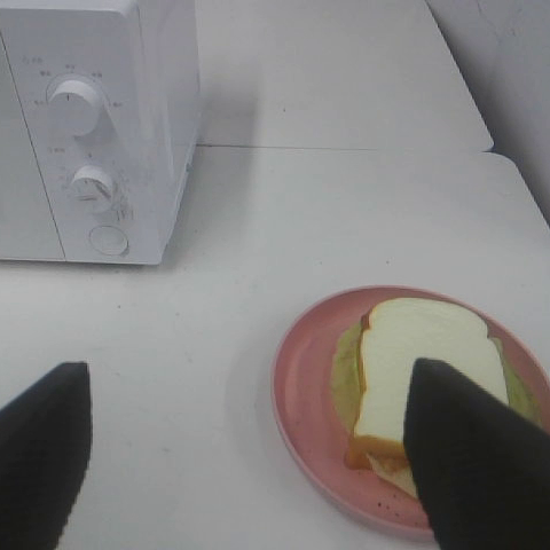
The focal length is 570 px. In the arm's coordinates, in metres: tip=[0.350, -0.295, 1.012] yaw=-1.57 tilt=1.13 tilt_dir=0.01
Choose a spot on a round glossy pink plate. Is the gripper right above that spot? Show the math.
Round glossy pink plate: pixel (300, 391)
Going straight down, the gripper lands: below the image
Offset right in the image ≈ 0.046 m
Offset up in the image ≈ 0.171 m
Image right, in the arm's axes = (cos(yaw), sin(yaw)) = (cos(-1.57), sin(-1.57)) = (0.001, -1.000)
Image up, in the arm's axes = (-sin(yaw), cos(yaw)) = (1.000, 0.001)
Move = offset right · image right + offset up · image up = 0.046 · (0.001, -1.000) + 0.171 · (1.000, 0.001) = (0.171, -0.046) m
Goal = tip + move = (0.350, -0.295) + (0.171, -0.046) = (0.521, -0.341) m
Length of the move = √(0.171² + (-0.046)²) = 0.177 m
Lined up (within 0.02 m)? 0.177 ≥ 0.02, so no
